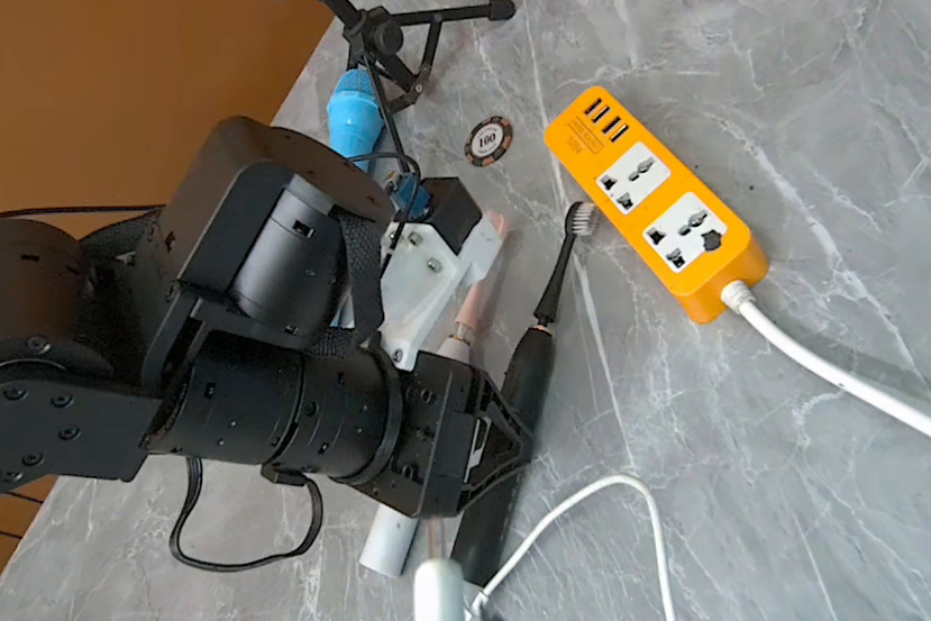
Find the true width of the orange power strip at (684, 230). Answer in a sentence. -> I'd put it at 49 millimeters.
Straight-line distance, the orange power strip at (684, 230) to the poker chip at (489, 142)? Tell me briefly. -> Roughly 198 millimeters in a straight line.
